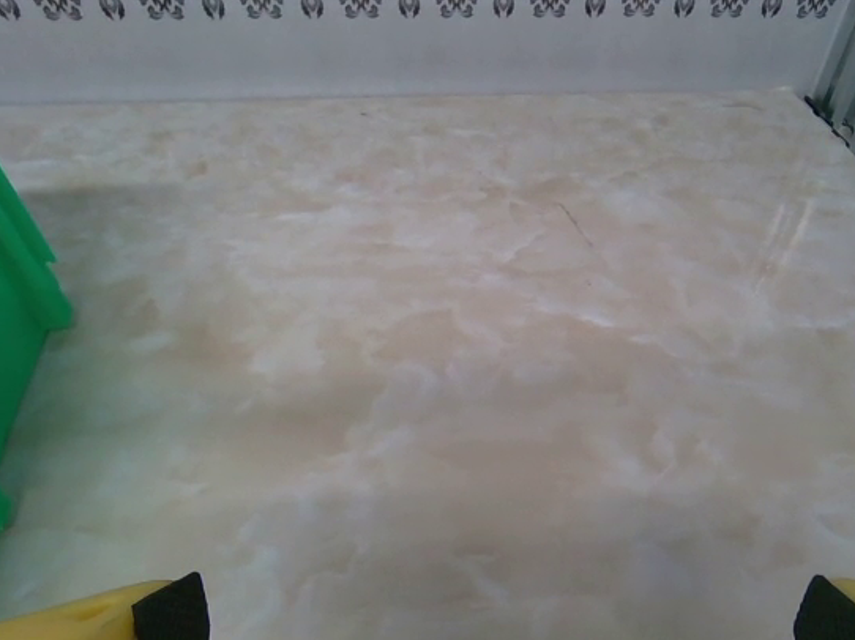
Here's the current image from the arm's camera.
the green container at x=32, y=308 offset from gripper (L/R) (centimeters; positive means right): -17.4
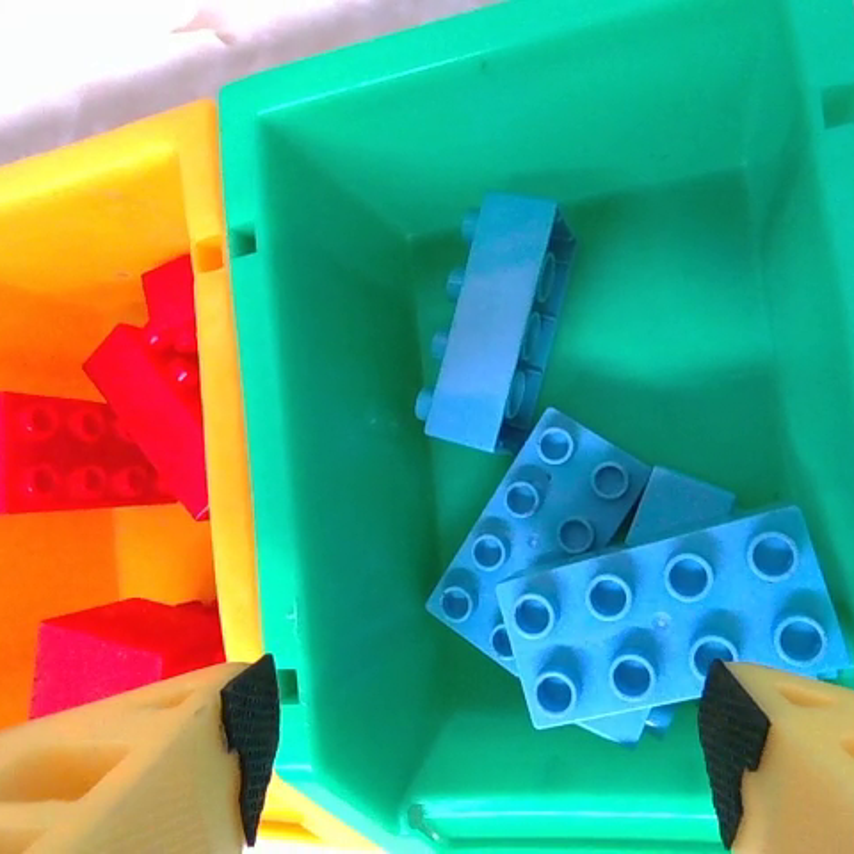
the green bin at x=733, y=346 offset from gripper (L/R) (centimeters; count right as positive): 6.7
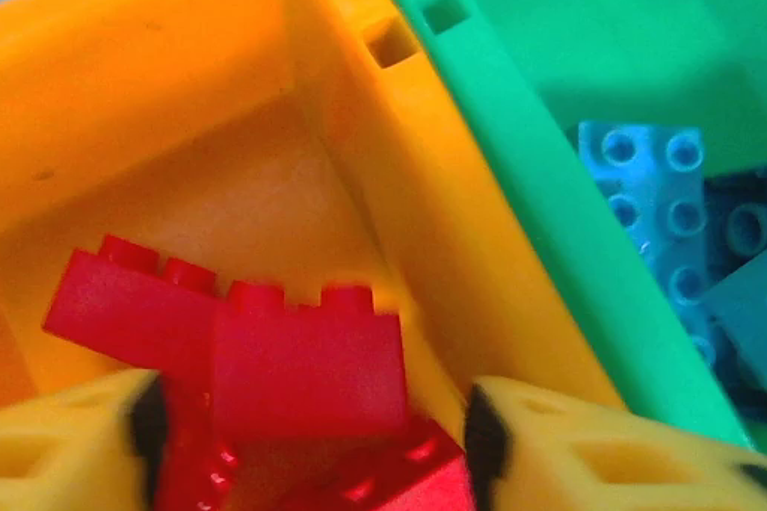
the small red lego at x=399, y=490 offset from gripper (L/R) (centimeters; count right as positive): 1.8
